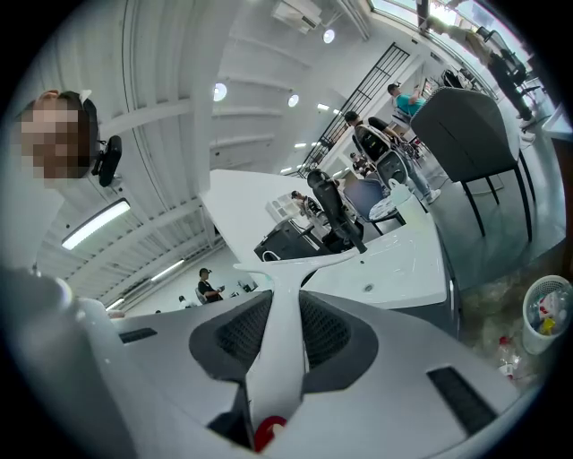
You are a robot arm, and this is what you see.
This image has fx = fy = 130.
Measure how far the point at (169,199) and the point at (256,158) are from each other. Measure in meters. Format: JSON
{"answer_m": 5.43}
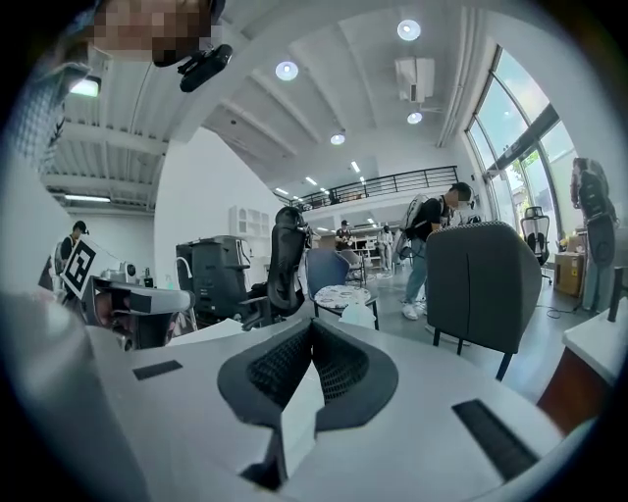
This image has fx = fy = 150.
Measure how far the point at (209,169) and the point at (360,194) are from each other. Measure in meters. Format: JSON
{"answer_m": 4.94}
